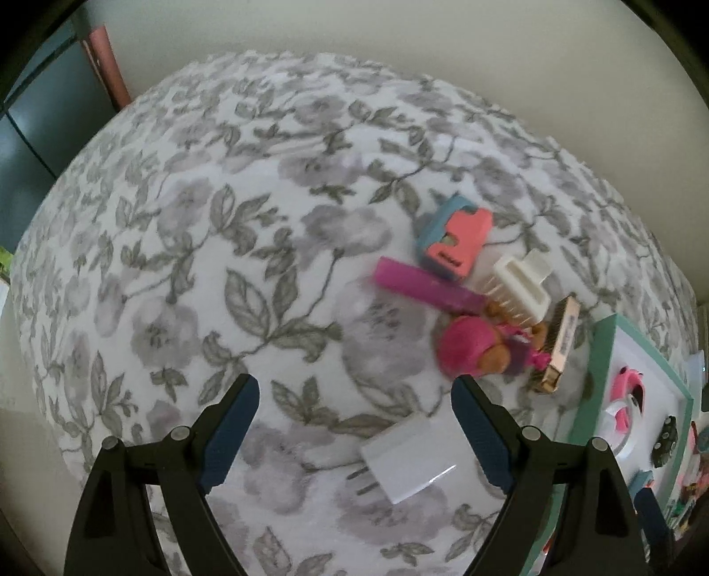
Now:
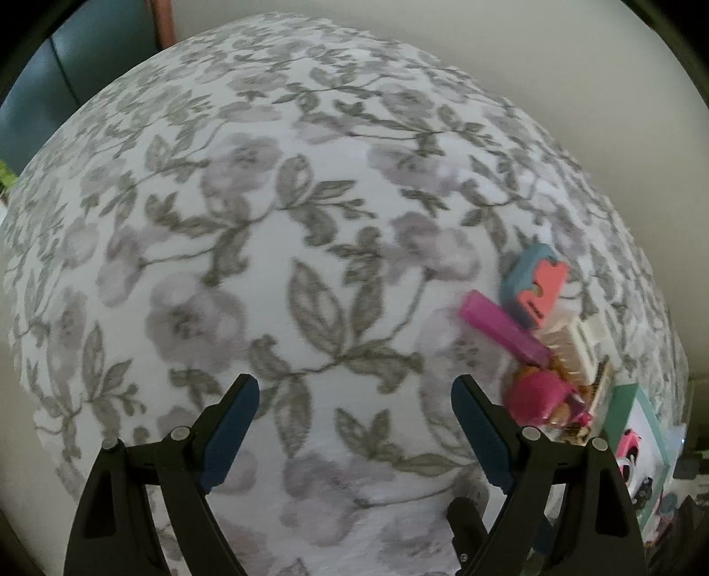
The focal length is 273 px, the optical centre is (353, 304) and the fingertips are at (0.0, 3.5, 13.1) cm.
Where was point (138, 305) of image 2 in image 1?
[124, 331]
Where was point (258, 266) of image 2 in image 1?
[202, 281]
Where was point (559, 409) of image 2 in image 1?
[492, 352]
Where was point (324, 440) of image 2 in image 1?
[265, 410]
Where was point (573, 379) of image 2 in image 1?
[521, 322]
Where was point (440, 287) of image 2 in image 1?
[349, 262]
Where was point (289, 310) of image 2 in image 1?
[227, 309]
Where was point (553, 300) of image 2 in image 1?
[475, 247]
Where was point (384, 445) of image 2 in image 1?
[317, 409]
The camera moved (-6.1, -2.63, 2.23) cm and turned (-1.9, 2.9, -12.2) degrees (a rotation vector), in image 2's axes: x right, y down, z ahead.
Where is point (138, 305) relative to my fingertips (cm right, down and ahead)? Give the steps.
Same point in image 1: (124, 331)
Lens distortion: too large to triangulate
Depth by eye ≈ 13.8 cm
Right of the camera ≈ -14.1 cm
Down from the camera ≈ 0.1 cm
Offset = (right, down, depth) − fingertips = (-14.1, 0.1, 13.8) − (0.0, 3.5, 13.1) = (-14.1, -3.4, 0.7) cm
Between the fingers? no
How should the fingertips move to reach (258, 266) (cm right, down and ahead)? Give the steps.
Same point in image 1: (202, 281)
Lens distortion: too large to triangulate
Depth by eye ≈ 15.7 cm
Right of the camera ≈ -5.7 cm
Down from the camera ≈ -2.3 cm
Offset = (right, down, depth) − fingertips = (-5.7, -2.3, 15.7) − (0.0, 3.5, 13.1) = (-5.7, -5.8, 2.6) cm
Between the fingers? no
